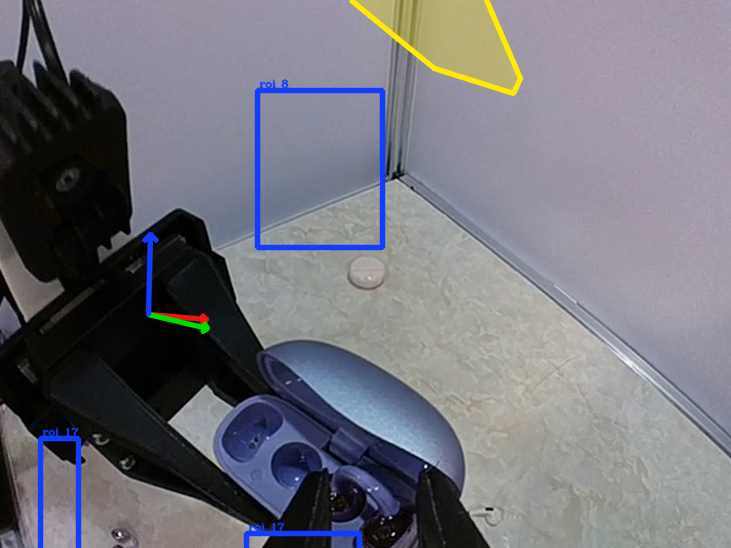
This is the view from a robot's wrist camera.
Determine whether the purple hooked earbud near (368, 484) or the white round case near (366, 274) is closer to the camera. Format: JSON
{"result": "purple hooked earbud"}

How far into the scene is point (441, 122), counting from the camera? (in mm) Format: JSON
{"result_mm": 688}

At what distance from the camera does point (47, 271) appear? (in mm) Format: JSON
{"result_mm": 102}

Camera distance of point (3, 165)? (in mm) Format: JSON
{"result_mm": 69}

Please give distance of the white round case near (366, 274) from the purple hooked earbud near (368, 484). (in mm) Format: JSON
{"result_mm": 499}

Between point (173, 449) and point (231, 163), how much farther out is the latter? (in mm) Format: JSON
{"result_mm": 509}

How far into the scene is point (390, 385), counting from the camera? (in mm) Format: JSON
{"result_mm": 108}

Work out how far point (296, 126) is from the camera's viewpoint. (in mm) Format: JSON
{"result_mm": 655}

